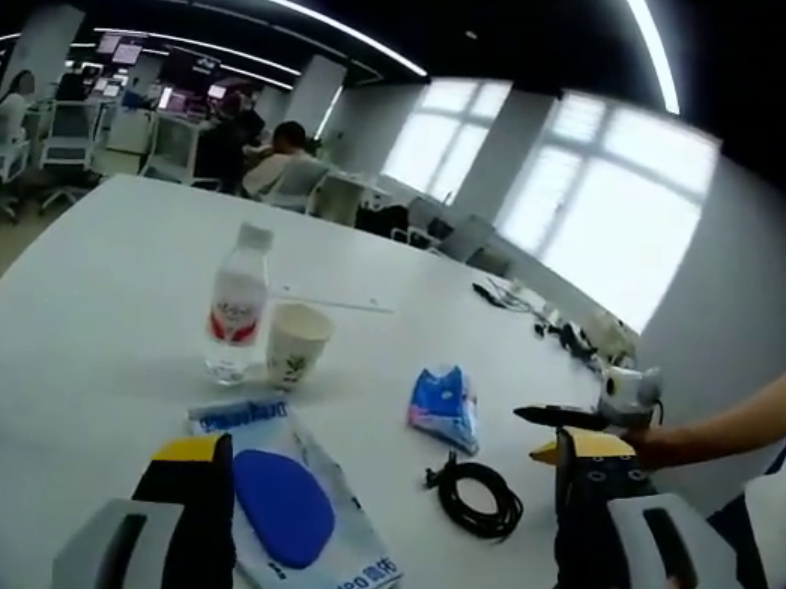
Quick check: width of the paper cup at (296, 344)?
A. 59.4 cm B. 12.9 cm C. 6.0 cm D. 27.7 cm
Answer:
C
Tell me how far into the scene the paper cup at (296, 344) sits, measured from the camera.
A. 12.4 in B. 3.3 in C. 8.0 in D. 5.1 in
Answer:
A
